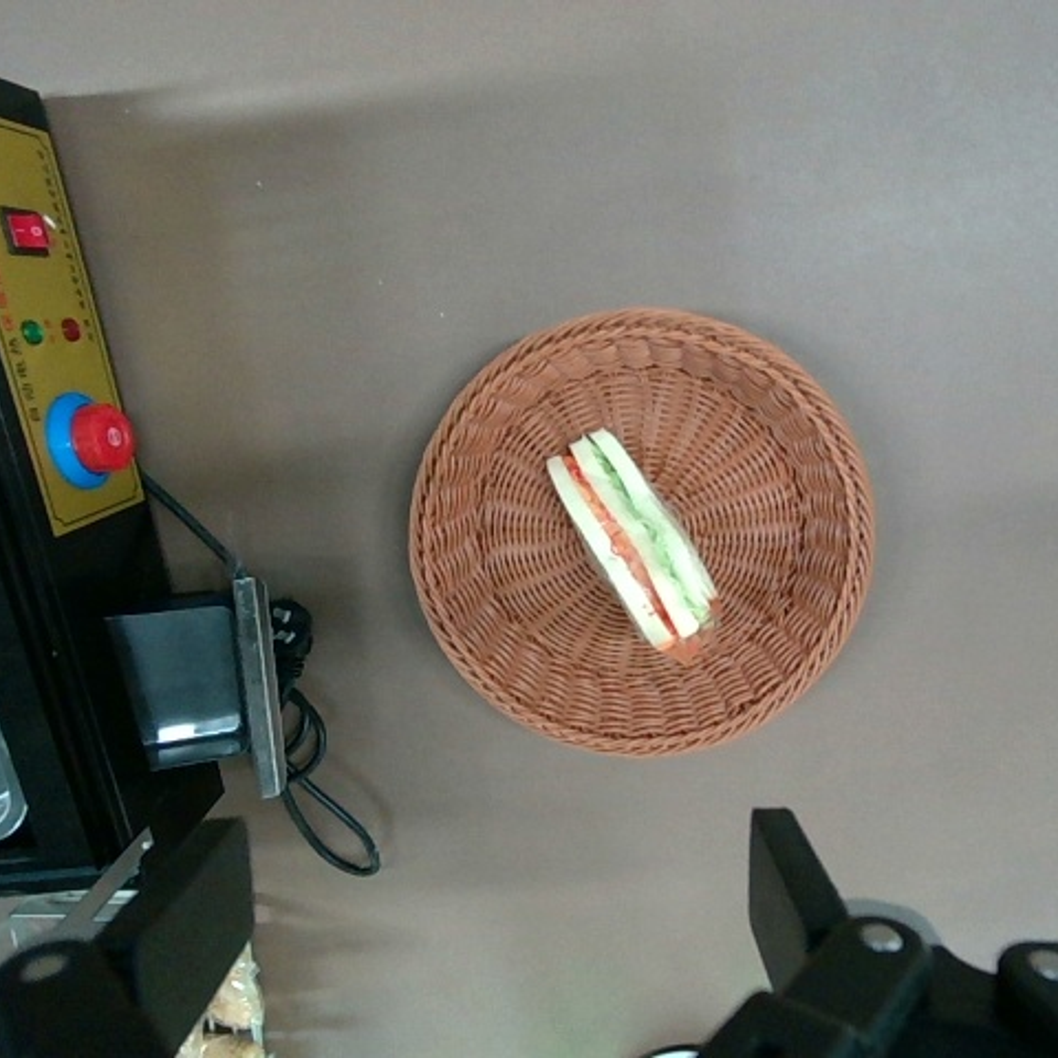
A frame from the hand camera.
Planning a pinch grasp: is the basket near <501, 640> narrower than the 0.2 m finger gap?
no

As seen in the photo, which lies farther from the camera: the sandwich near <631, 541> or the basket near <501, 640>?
the basket

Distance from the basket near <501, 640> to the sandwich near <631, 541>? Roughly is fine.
0.14 m

